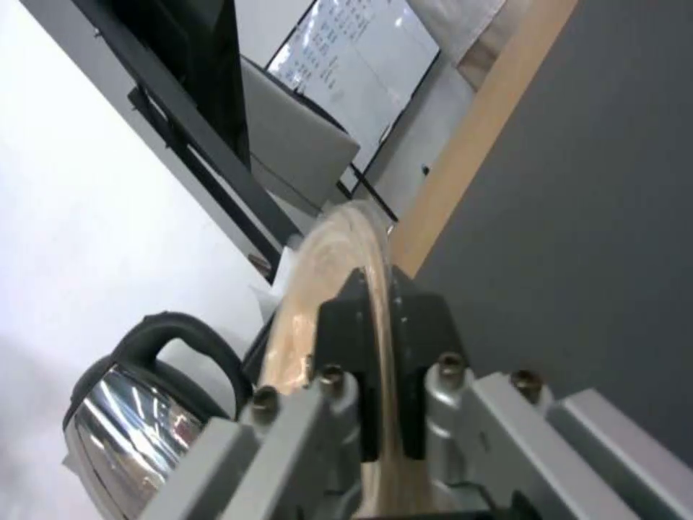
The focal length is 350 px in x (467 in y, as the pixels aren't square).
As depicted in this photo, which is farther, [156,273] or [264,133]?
[264,133]

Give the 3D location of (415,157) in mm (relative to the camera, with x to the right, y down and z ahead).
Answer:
(572, -658, 2938)

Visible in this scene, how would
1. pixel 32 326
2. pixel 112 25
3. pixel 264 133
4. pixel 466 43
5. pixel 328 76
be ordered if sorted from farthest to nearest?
pixel 328 76
pixel 264 133
pixel 466 43
pixel 112 25
pixel 32 326

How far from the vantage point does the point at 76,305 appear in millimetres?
539

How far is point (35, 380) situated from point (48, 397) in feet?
0.088

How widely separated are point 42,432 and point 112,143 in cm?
34.8

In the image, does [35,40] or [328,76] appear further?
[328,76]

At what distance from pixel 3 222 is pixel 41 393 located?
201 mm

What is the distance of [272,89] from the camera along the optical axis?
1546mm

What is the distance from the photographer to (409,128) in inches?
115.85

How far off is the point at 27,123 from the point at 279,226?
427 millimetres

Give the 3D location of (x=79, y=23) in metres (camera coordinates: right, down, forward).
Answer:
(-1.971, -1.317, 2.555)

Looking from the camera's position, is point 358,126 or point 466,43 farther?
point 358,126

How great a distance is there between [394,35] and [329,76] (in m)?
0.617

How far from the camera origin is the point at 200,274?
578 mm

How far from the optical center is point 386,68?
2.878 metres

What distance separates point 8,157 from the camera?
1.711 feet

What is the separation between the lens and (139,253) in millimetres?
560

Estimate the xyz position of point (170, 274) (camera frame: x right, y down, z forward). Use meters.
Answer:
(-0.287, 0.015, 0.569)

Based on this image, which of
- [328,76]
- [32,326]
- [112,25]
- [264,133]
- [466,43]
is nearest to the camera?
[32,326]

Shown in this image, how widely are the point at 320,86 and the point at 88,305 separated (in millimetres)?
2495

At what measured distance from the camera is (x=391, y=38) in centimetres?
288.2

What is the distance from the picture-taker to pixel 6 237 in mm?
519
